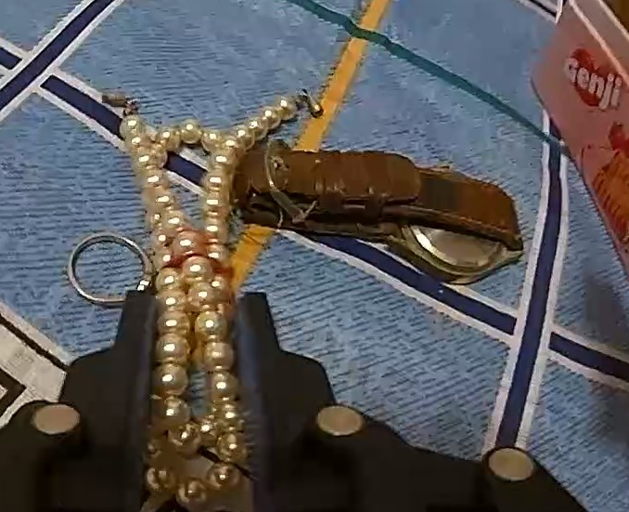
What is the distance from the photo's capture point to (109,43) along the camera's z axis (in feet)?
0.51

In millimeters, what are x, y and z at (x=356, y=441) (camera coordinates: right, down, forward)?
(7, 28, 84)

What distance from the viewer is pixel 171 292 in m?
0.12

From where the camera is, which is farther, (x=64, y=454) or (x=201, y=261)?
(x=201, y=261)

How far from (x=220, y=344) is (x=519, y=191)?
0.347ft

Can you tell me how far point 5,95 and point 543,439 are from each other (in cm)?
17.0

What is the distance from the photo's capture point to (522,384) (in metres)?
0.14

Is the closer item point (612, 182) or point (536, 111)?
point (612, 182)

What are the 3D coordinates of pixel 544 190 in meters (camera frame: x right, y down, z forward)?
(0.075, -0.018, 0.174)

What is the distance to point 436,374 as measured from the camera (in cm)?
13.6

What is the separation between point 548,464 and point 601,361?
1.43 inches

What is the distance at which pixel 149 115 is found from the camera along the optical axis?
0.488 ft

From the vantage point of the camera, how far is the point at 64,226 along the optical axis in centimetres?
12.6

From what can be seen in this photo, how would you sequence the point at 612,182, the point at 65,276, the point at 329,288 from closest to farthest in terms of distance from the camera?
the point at 65,276, the point at 329,288, the point at 612,182

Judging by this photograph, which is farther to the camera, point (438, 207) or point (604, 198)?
point (604, 198)

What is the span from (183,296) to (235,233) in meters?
0.03

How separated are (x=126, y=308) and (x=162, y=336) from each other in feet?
0.04

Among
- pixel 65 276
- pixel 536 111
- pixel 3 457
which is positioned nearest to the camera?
pixel 3 457

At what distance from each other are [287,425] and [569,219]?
0.12m

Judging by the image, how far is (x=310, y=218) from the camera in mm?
146

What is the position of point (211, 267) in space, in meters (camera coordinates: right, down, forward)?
(-0.023, 0.003, 0.128)

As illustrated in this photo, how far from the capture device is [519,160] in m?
0.18

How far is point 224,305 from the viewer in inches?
4.89
